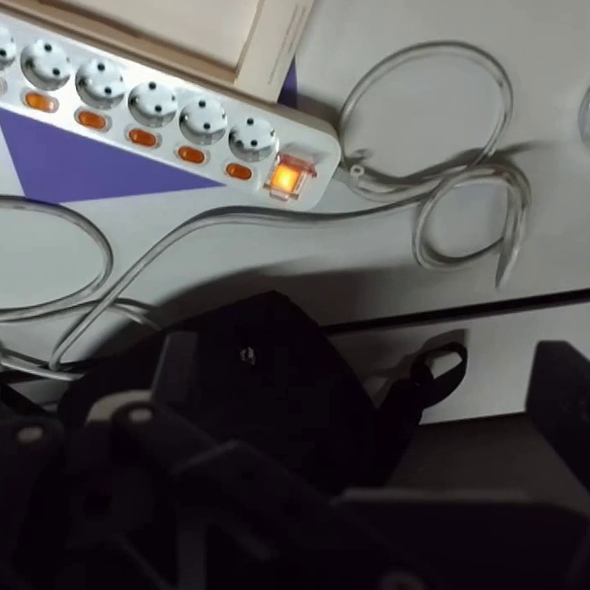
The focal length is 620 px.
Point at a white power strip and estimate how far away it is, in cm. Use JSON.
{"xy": [257, 147], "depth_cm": 52.6}
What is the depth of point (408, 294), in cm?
64.1
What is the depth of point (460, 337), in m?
0.674
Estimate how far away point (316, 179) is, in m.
0.521
